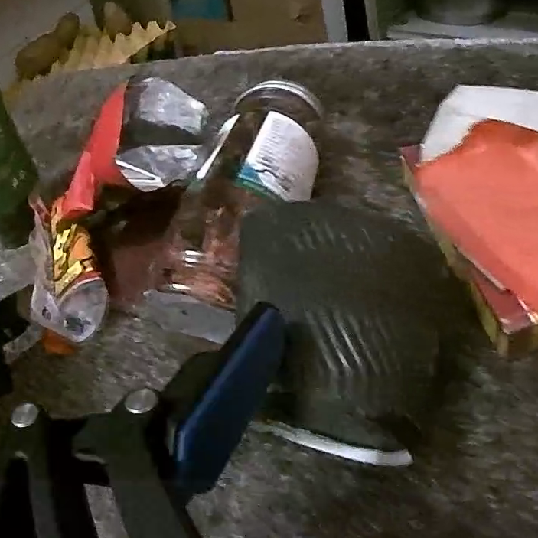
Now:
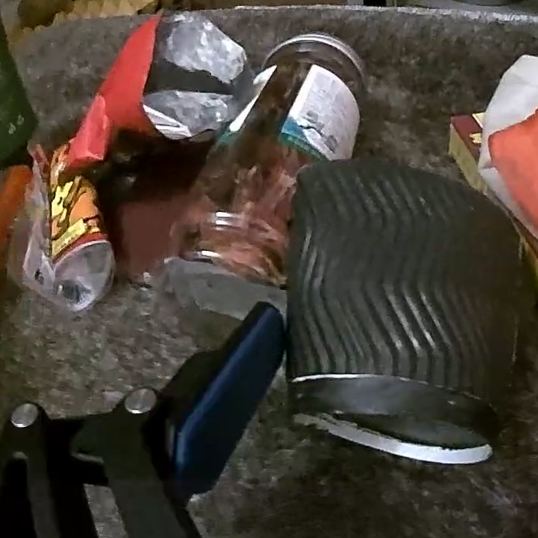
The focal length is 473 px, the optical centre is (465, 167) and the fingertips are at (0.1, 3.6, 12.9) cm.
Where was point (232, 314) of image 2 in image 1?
[205, 336]
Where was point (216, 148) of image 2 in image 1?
[186, 194]
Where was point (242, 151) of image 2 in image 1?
[210, 195]
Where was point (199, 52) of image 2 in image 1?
[166, 110]
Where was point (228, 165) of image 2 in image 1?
[198, 208]
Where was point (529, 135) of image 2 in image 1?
[456, 163]
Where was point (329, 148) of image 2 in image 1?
[284, 188]
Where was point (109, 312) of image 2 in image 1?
[108, 341]
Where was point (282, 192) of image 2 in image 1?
[236, 232]
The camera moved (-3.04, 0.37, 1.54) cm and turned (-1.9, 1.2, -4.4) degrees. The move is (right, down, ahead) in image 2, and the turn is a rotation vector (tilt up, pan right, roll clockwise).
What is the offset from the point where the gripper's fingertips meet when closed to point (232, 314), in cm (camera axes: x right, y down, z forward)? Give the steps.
Same point in image 1: (205, 336)
Lens distortion: too large to triangulate
Depth ~ 14.3 cm
Right of the camera ~ -8.0 cm
Down from the camera ~ 5.0 cm
From the fingertips = (right, down, depth) - fingertips = (-8.0, 5.0, 14.3) - (0.1, 3.6, 12.9) = (-8.1, 1.4, 1.4) cm
Is that point where the fingertips would close? no
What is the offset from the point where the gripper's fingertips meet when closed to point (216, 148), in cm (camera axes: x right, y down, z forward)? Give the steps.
Same point in image 1: (186, 194)
Lens distortion: too large to triangulate
Depth ~ 15.9 cm
Right of the camera ~ -9.3 cm
Down from the camera ~ -0.7 cm
From the fingertips = (right, down, depth) - fingertips = (-9.3, -0.7, 15.9) - (0.1, 3.6, 12.9) = (-9.4, -4.3, 3.0) cm
Is that point where the fingertips would close? no
